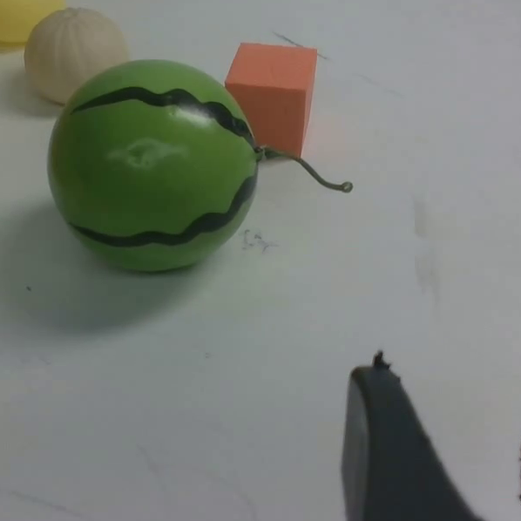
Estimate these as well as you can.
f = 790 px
If I exchange the positions of the orange block near (269, 83) and the green ball, which way does the green ball travel in this photo, right or left?
Answer:
right
If the frame stays fixed, which way must the picture move to put the green ball in the centre, left or right?
Answer:
right
